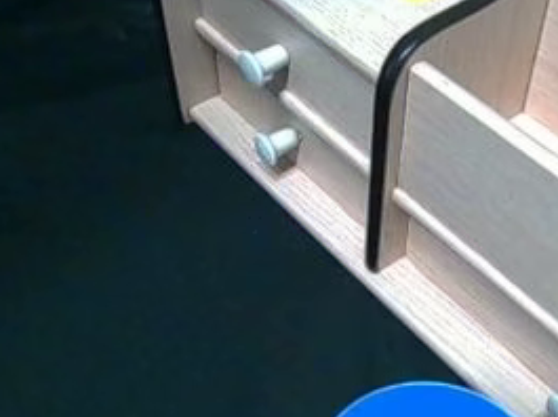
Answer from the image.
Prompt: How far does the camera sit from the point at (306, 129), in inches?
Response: approx. 11.3 inches

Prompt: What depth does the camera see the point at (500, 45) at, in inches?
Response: approx. 9.3 inches

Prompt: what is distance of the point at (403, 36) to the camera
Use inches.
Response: approx. 8.5 inches

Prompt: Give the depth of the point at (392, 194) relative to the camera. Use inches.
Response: approx. 9.8 inches

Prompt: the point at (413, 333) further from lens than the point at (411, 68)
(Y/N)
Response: Y

